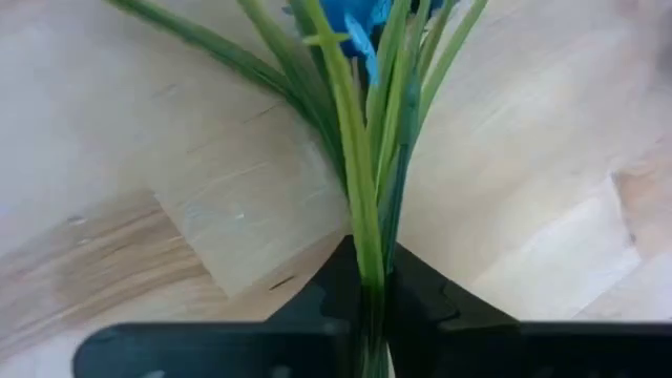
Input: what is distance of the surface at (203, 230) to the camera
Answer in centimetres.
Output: 10.4cm
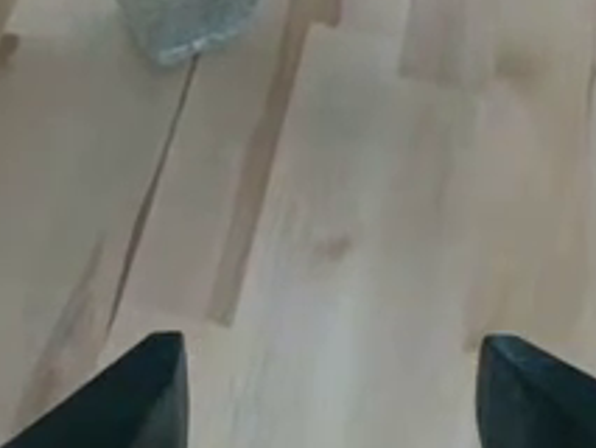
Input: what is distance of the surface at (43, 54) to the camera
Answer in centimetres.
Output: 39.3cm
